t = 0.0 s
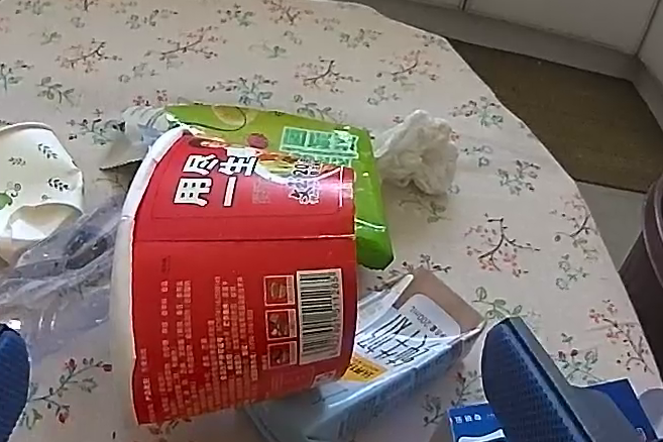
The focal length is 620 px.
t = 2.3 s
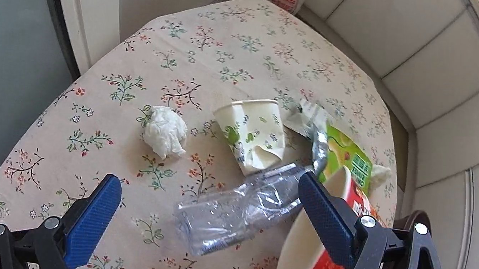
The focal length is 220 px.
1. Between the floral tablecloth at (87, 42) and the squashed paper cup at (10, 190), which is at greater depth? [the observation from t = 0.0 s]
Of the floral tablecloth at (87, 42) and the squashed paper cup at (10, 190), the more distant from the viewpoint is the floral tablecloth.
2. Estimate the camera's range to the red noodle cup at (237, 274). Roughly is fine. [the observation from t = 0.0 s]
From where the picture was taken, the red noodle cup at (237, 274) is about 216 millimetres away.
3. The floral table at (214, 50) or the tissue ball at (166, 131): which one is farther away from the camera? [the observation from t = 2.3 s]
Of the floral table at (214, 50) and the tissue ball at (166, 131), the more remote from the camera is the floral table.
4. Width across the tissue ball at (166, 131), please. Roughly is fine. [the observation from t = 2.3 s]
The span of the tissue ball at (166, 131) from edge to edge is 46 millimetres.
